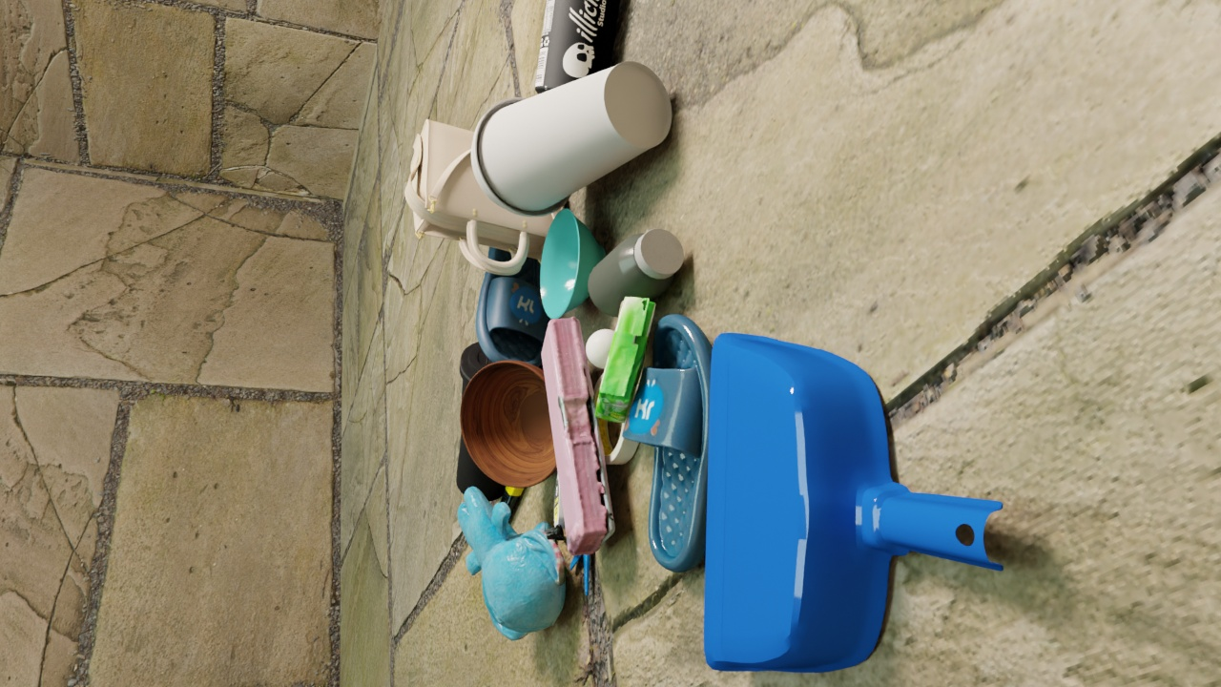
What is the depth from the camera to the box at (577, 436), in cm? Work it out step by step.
Edges: (559, 318), (592, 553)
Actual size across the view: about 24.3 cm
Size in the image = sqrt((592 - 559)^2 + (553 - 318)^2) = 237 px
Focal length: about 880 px
Distance = focal length * actual size / size in the image = 880 * 24.3 / 237 = 90.2 cm
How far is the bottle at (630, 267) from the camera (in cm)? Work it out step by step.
Edges: (596, 307), (676, 237)
Actual size across the view: about 9.8 cm
Size in the image = sqrt((676 - 596)^2 + (307 - 237)^2) = 106 px
Distance = focal length * actual size / size in the image = 880 * 9.8 / 106 = 81.4 cm
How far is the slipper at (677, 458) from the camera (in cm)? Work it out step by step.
Edges: (674, 313), (666, 568)
Actual size across the view: about 21.0 cm
Size in the image = sqrt((674 - 666)^2 + (568 - 313)^2) = 255 px
Distance = focal length * actual size / size in the image = 880 * 21.0 / 255 = 72.5 cm
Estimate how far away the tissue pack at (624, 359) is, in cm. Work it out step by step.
Edges: (641, 297), (609, 422)
Actual size across the view: about 11.6 cm
Size in the image = sqrt((641 - 609)^2 + (422 - 297)^2) = 129 px
Distance = focal length * actual size / size in the image = 880 * 11.6 / 129 = 79.1 cm
